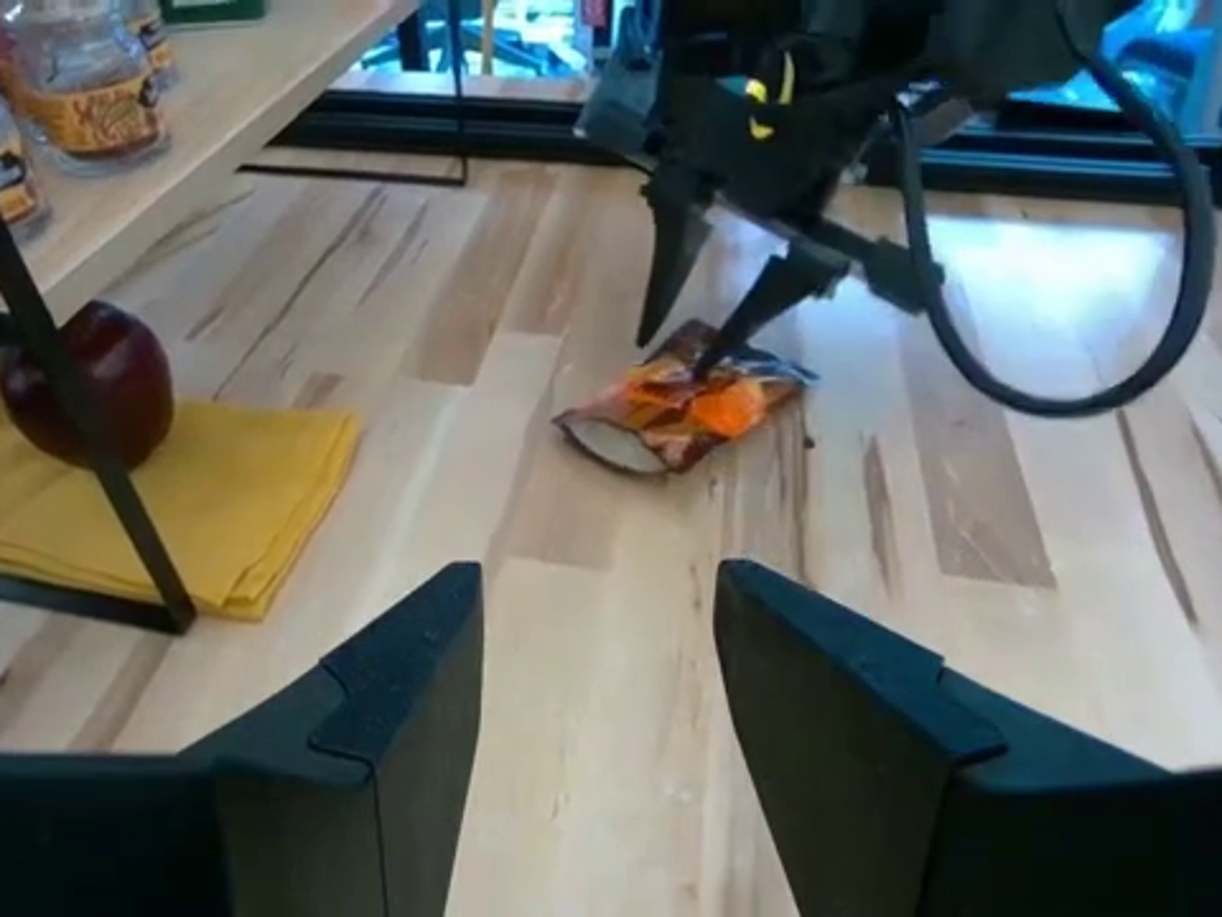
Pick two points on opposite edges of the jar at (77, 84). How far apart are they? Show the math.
True span ≈ 4.1 cm
Opposite edges: (23, 96), (148, 69)
Span in pixels = √((148 − 23)² + (96 − 69)²) = 128 px
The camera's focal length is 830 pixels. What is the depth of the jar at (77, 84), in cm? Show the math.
Depth = focal length × true span / span in pixels = 830 × 4.1 / 128 = 26.6 cm
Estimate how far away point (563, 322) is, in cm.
47.6
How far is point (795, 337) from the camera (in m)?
0.457
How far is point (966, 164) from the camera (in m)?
0.570
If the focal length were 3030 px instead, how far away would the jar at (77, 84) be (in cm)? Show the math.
Depth = focal length × true span / span in pixels = 3030 × 4.1 / 128 = 97.1 cm
